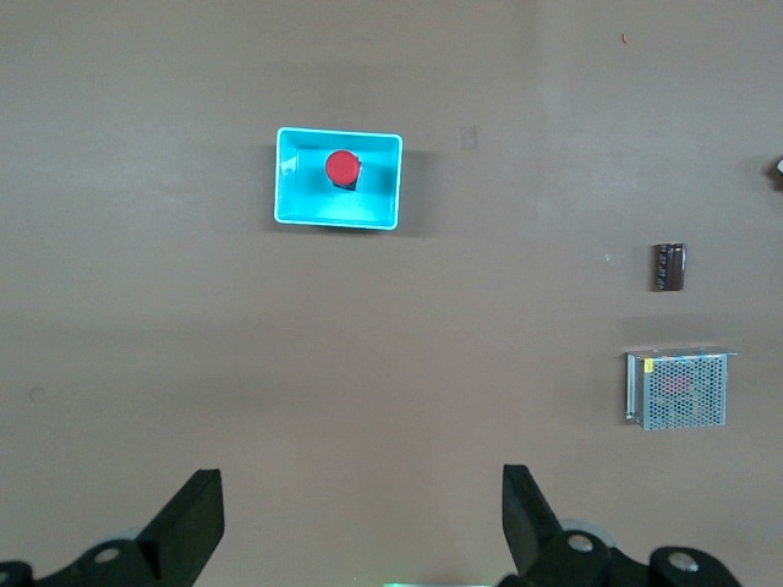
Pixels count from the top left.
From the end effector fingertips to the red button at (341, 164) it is 42.8 centimetres.
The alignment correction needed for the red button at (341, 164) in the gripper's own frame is 5.0 centimetres left and 18.0 centimetres up.
